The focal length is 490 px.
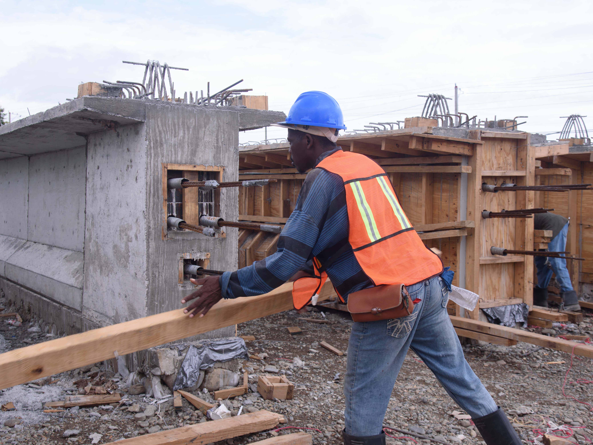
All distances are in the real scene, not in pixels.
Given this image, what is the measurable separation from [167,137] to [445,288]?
305cm

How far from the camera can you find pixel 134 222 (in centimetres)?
475

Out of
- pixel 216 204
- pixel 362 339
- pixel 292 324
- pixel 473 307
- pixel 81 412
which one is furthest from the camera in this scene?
pixel 292 324

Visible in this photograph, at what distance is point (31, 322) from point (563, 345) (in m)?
7.05

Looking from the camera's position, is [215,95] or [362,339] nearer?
[362,339]

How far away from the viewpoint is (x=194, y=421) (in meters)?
4.11

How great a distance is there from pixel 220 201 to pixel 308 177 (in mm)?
2642

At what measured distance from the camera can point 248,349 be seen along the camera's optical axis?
6109 mm

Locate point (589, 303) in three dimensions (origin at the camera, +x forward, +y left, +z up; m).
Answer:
(9.07, -5.37, -1.48)

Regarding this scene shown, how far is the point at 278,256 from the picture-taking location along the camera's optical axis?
2.41 m

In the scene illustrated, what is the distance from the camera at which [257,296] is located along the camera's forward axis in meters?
2.72

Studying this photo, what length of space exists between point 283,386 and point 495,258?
407 centimetres

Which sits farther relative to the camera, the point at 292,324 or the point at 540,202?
the point at 540,202

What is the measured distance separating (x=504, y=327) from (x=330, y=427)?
3113mm

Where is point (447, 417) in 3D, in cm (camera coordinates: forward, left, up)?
(451, -138, -178)

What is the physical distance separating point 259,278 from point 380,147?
5533 millimetres

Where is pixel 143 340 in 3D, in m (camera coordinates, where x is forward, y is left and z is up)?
(2.39, 0.75, -0.57)

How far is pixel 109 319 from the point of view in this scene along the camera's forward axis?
17.4 feet

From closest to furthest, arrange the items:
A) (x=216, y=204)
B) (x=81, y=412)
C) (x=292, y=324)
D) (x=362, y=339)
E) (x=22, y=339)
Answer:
1. (x=362, y=339)
2. (x=81, y=412)
3. (x=216, y=204)
4. (x=22, y=339)
5. (x=292, y=324)

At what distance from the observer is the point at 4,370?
6.68 feet

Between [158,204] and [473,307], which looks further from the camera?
[158,204]

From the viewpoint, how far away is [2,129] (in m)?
6.02

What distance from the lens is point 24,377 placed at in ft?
6.87
